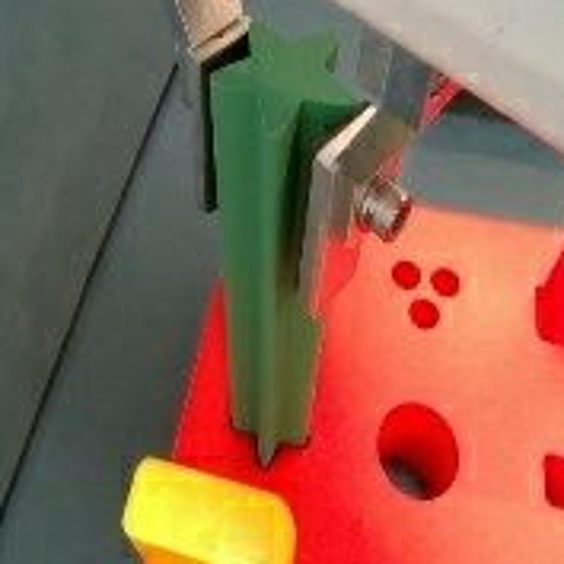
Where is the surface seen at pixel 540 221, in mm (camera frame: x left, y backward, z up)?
(-175, -357, 30)

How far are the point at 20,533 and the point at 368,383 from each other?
19.7cm

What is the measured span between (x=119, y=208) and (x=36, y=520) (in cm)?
17.7

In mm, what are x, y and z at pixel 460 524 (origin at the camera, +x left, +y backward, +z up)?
(-75, -212, -77)

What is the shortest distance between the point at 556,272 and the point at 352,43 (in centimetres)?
26.8

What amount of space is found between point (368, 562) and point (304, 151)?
0.450 feet

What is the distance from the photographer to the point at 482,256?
278 mm

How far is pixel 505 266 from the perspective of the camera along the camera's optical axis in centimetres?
27.6

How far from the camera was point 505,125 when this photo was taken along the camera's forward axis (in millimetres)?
402

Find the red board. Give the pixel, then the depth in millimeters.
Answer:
(511, 530), 211 millimeters

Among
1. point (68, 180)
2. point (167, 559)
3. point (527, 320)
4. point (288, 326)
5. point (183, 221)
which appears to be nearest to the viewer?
point (167, 559)

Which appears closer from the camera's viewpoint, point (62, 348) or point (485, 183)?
point (62, 348)

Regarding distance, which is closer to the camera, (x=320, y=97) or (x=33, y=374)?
(x=320, y=97)

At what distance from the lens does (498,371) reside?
0.25m

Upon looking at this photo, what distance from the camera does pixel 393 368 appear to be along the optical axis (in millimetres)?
247

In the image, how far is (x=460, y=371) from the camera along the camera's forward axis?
0.807ft

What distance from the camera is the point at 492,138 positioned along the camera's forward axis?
0.40 metres

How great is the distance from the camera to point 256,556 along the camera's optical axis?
111mm
